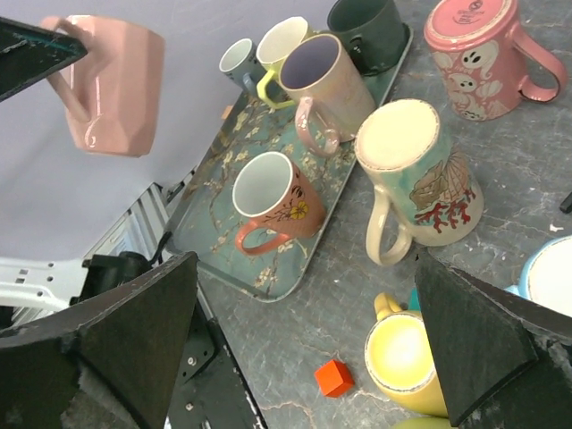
farther from viewpoint the spot at pixel 508,259 vs the spot at pixel 380,341 ... spot at pixel 508,259
farther from viewpoint the spot at pixel 147,36 vs the spot at pixel 87,372 ... spot at pixel 147,36
farther from viewpoint the spot at pixel 339,371 vs the spot at pixel 433,169 ... spot at pixel 339,371
the spot at pixel 147,36 distance from the spot at pixel 433,169 (cm) ... 26.5
